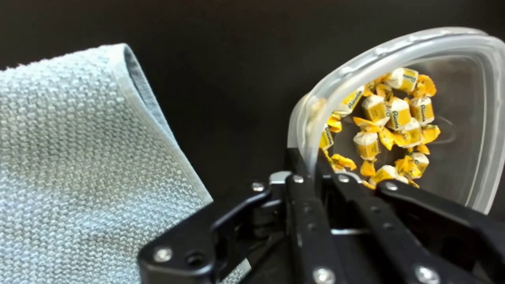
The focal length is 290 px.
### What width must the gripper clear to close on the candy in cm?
1.5 centimetres

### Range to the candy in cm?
20.1 centimetres

